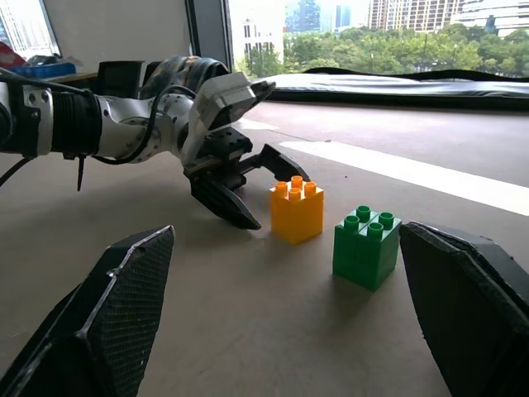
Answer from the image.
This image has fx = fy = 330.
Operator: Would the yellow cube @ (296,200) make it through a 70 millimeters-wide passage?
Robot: yep
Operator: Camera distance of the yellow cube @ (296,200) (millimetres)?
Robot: 242
